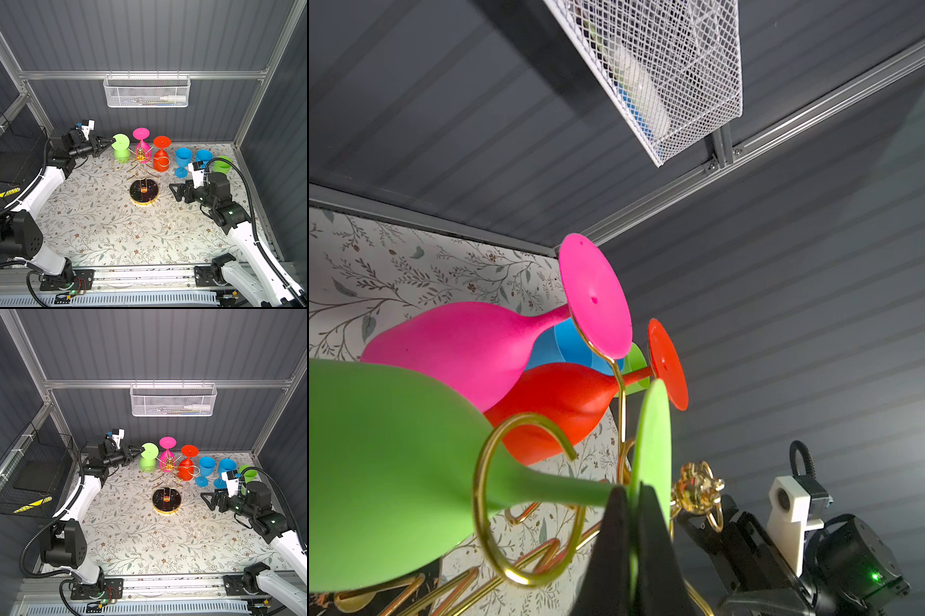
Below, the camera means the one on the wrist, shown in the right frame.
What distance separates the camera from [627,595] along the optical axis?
0.206ft

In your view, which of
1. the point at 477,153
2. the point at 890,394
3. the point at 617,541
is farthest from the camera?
the point at 890,394

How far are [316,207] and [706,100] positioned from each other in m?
0.44

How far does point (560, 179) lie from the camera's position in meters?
0.62

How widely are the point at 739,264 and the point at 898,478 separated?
0.50 meters

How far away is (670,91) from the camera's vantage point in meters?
0.34

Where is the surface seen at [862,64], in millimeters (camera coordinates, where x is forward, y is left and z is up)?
(623, -455, 423)

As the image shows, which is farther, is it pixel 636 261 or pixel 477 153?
pixel 636 261

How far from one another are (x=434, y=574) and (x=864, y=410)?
29.77 inches

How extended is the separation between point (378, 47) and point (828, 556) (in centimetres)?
65.0

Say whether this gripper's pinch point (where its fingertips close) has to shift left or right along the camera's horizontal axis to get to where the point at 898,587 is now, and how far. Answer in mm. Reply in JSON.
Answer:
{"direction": "right", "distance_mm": 290}

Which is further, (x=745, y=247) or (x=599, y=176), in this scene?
(x=745, y=247)

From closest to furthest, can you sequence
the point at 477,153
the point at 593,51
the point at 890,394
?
the point at 593,51 < the point at 477,153 < the point at 890,394

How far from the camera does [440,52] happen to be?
33.8cm

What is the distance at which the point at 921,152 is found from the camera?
639mm

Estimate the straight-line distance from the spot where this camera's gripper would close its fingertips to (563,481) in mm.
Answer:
21

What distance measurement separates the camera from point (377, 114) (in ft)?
1.23

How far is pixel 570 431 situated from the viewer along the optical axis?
298mm

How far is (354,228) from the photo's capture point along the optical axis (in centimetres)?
42.9

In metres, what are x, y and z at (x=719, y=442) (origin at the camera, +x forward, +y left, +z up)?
(0.786, -0.236, -0.291)

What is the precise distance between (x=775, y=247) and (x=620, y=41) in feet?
1.85

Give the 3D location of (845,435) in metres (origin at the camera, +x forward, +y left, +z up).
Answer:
(0.690, -0.469, -0.245)

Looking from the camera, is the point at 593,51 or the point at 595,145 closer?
the point at 593,51

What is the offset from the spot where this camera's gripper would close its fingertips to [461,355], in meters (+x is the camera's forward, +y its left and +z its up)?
(0.126, 0.100, 0.023)

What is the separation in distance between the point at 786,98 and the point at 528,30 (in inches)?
20.22

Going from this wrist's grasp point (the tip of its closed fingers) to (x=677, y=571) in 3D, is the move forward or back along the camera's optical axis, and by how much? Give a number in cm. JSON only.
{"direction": "back", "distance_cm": 2.9}

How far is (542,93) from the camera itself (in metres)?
0.42
